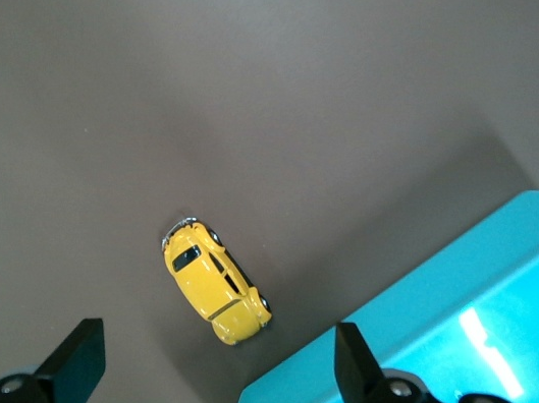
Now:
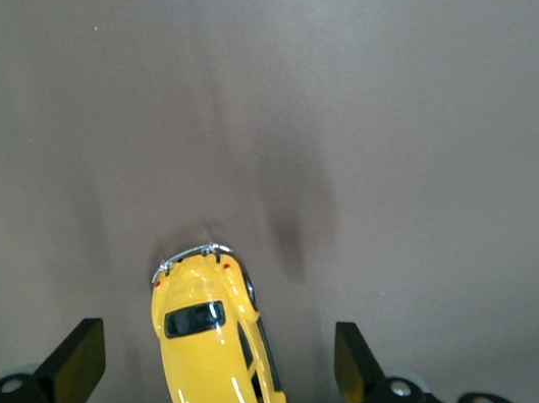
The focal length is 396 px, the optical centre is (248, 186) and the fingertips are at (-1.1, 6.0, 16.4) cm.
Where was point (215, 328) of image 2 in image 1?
[197, 258]
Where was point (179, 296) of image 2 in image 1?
[176, 250]
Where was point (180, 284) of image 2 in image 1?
[175, 244]
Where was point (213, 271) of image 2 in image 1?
[189, 232]
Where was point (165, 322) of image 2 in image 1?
[173, 265]
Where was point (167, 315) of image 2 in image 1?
[173, 262]
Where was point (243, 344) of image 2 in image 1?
[215, 262]
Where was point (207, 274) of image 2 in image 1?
[187, 234]
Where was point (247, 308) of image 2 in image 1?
[214, 246]
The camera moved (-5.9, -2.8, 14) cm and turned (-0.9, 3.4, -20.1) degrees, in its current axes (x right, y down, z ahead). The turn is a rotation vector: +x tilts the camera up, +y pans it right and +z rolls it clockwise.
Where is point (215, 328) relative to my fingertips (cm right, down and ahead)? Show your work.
In image 1: (197, 258)
Lens distortion: small
Corrected for the turn = (197, 258) rotated by (0.9, -3.4, 20.1) degrees = (153, 226)
Shift in y = 226 - 328 = -102 px
Pixels from centre = 226 - 186 = 40 px
Depth = (focal length * move down - pixels from centre * move ahead) / shift = (396 * (-2.8) - 40 * 14) / (-102) = (-1108.8 - 560) / (-102) = -1668.8 / (-102) = 16.4 cm
Right of the camera = (x - centre x) * depth / focal length = (215 - 248) * 16.4 / 396 = -1.4 cm
Down from the camera = (y - centre y) * depth / focal length = (328 - 186) * 16.4 / 396 = 5.9 cm
From the fingertips = (right, down, depth) - fingertips = (-1.4, 5.9, 16.4) - (-1.1, 6.0, 16.4) = (-0.3, -0.1, 0.0) cm
If I closed now, would that point be between the fingertips? yes
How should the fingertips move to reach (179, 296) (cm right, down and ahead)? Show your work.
In image 1: (176, 250)
Lens distortion: small
Corrected for the turn = (176, 250) rotated by (0.9, -3.4, 20.1) degrees = (135, 212)
Shift in y = 212 - 296 = -84 px
Pixels from centre = 212 - 186 = 26 px
Depth = (focal length * move down - pixels from centre * move ahead) / shift = (396 * (-2.8) - 26 * 14) / (-84) = (-1108.8 - 364) / (-84) = -1472.8 / (-84) = 17.5 cm
Right of the camera = (x - centre x) * depth / focal length = (179 - 248) * 17.5 / 396 = -3.0 cm
Down from the camera = (y - centre y) * depth / focal length = (296 - 186) * 17.5 / 396 = 4.9 cm
From the fingertips = (right, down, depth) - fingertips = (-3.0, 4.9, 17.5) - (-1.1, 6.0, 16.4) = (-1.9, -1.1, 1.1) cm
If I closed now, would that point be between the fingertips? maybe
